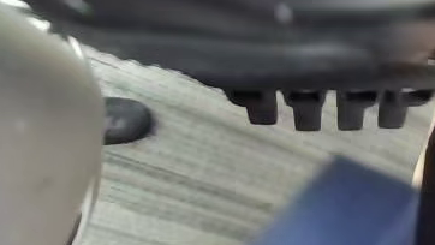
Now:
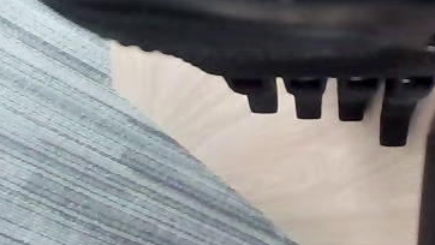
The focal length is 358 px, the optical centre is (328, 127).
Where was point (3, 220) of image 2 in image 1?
hidden
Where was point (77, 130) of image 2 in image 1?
out of view
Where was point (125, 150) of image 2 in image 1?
out of view
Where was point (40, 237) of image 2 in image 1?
hidden
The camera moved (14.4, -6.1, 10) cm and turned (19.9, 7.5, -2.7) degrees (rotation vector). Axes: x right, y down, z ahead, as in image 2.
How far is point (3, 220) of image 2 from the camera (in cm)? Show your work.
In image 1: hidden, so can't triangulate
Depth by eye ~ 45.6 cm
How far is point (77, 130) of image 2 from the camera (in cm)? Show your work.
In image 1: out of view, so can't triangulate
Depth by eye ~ 51.4 cm
